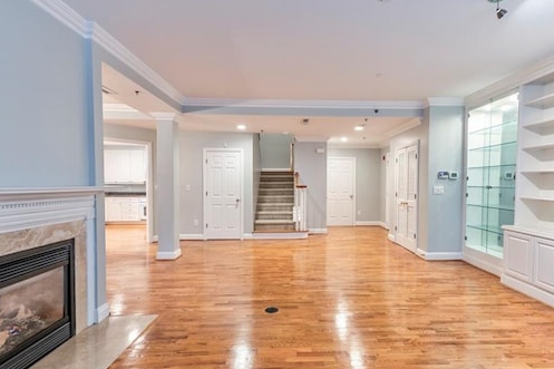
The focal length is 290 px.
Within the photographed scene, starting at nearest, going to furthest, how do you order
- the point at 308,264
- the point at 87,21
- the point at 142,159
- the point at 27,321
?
the point at 27,321
the point at 87,21
the point at 308,264
the point at 142,159

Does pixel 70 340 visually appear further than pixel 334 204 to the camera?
No

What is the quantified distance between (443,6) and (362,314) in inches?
112

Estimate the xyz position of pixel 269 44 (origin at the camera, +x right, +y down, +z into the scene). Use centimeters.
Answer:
(-6, -141, 299)

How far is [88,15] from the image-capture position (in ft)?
8.69

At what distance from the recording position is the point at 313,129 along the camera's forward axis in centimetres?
633

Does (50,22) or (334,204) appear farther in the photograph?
(334,204)

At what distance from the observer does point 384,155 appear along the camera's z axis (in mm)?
8520

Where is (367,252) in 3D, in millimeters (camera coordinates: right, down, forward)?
(1774, 1319, 5476)

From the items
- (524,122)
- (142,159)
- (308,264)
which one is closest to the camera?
(524,122)

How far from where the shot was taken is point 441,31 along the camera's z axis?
261 cm

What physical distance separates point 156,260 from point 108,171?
17.1 feet

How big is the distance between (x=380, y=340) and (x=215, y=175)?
5.23 metres

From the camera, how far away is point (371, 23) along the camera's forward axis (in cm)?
254

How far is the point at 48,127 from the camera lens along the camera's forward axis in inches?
95.2

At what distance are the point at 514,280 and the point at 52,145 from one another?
505cm

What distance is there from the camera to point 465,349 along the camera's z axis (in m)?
2.19

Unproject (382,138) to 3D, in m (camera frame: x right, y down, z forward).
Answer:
(2.76, -1.18, 7.30)

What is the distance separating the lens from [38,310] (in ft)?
7.95

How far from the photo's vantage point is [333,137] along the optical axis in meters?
7.35

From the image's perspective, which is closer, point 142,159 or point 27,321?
point 27,321

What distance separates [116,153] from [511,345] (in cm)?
997

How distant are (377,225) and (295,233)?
10.3 ft
